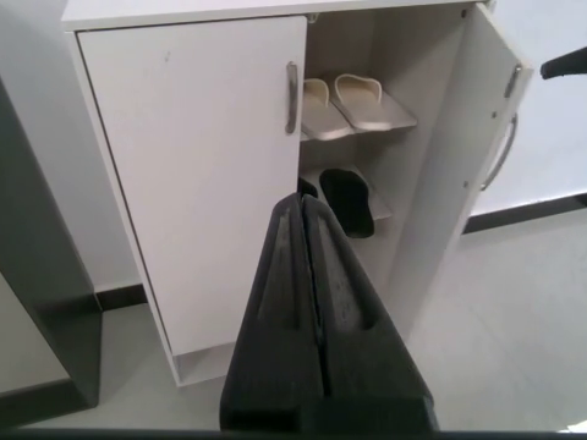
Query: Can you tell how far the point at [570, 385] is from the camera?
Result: Roughly 919 mm from the viewpoint.
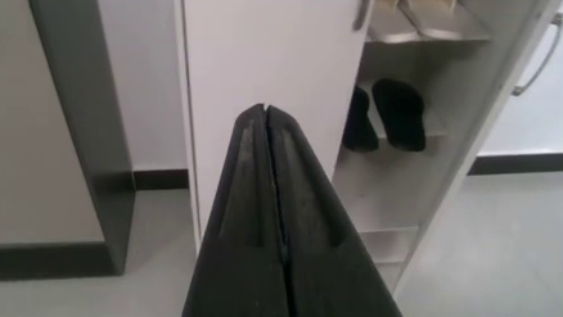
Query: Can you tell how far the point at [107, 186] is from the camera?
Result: Roughly 771 mm from the viewpoint.
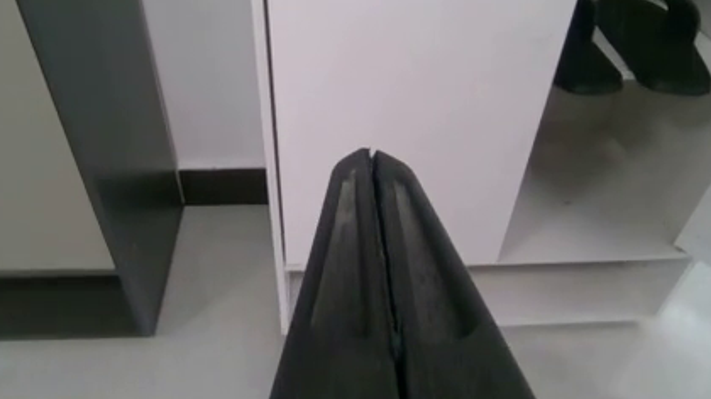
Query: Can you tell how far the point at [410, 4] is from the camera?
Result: Roughly 409 mm from the viewpoint.
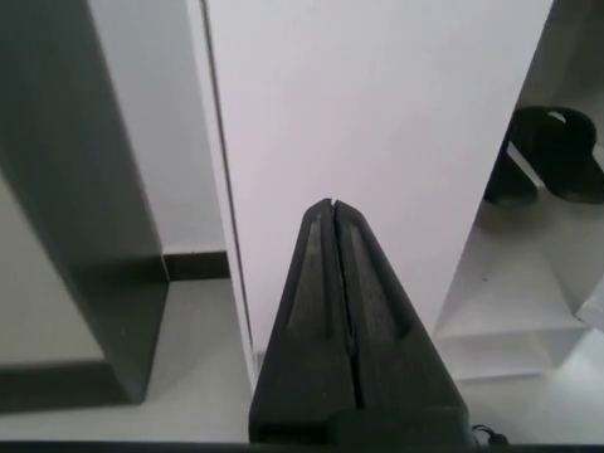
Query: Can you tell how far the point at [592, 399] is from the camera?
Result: Roughly 620 mm from the viewpoint.
